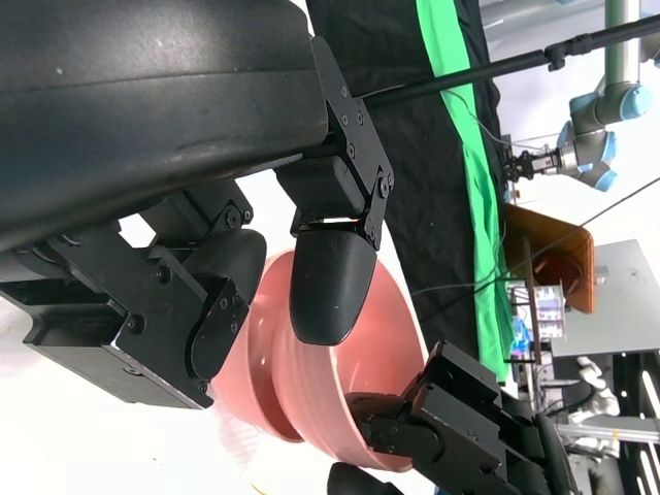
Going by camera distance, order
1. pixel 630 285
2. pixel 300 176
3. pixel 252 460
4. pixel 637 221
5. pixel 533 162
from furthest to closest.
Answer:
pixel 637 221
pixel 630 285
pixel 533 162
pixel 252 460
pixel 300 176

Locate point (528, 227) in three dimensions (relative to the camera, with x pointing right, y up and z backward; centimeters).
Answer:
(55.1, 5.7, -116.5)

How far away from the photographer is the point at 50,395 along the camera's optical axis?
0.587ft

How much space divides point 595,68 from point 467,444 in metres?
2.181

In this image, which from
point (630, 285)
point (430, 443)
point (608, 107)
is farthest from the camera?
point (630, 285)

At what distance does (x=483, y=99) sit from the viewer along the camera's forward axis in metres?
1.009

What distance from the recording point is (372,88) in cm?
74.1

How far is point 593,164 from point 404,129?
0.775 meters

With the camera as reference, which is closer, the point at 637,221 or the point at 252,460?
the point at 252,460

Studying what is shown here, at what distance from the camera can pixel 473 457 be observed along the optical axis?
0.154m

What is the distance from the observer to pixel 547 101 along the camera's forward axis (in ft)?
6.326

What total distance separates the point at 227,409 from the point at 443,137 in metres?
0.668

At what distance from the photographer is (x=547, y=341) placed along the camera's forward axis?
51.50 inches

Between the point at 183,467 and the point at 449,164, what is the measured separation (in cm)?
72.4

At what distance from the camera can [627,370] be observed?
128.12 inches

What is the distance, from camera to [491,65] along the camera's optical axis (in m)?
0.694

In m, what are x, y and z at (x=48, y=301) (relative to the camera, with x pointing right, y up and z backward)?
(-0.057, -0.011, -0.080)

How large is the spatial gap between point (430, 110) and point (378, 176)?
694 millimetres

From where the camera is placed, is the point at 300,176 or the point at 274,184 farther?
the point at 274,184

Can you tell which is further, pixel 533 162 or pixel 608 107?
pixel 533 162

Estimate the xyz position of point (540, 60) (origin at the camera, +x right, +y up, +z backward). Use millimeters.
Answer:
(355, 324, -701)

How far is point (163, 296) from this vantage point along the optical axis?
0.085 meters

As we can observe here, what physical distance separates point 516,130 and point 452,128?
57.72 inches
